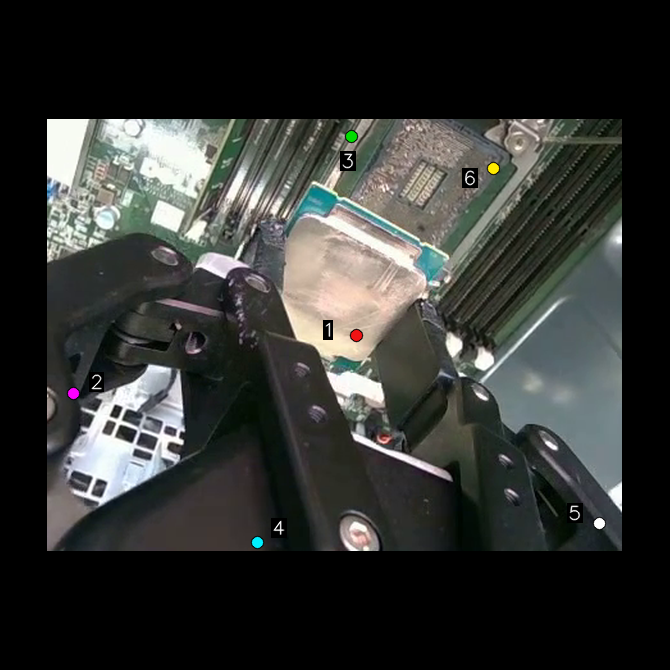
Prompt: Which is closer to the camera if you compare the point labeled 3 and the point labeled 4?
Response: The point labeled 4.

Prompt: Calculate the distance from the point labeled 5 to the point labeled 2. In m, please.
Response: 0.093 metres.

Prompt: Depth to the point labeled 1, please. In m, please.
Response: 0.158 metres.

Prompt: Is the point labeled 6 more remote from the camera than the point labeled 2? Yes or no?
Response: Yes.

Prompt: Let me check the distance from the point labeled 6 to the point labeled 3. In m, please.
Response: 0.063 metres.

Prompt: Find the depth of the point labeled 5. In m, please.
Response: 0.096 metres.

